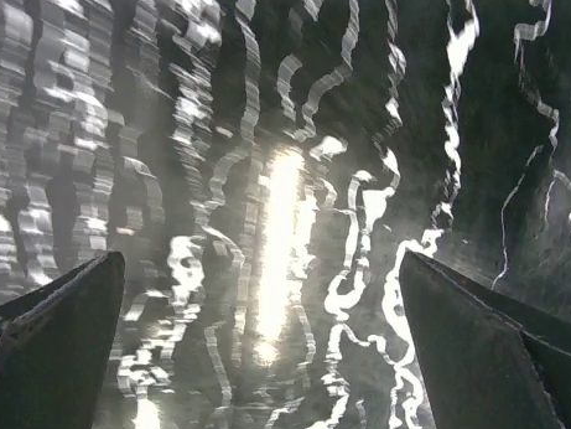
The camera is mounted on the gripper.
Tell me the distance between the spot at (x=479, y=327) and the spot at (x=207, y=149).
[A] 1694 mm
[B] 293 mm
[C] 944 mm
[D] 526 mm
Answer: B
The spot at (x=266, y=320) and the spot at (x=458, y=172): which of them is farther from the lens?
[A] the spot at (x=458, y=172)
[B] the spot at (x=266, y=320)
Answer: B
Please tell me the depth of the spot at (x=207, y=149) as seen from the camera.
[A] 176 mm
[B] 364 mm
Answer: B
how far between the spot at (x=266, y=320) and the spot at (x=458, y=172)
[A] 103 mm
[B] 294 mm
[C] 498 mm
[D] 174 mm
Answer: D
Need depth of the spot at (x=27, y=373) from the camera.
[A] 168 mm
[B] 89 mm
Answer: B
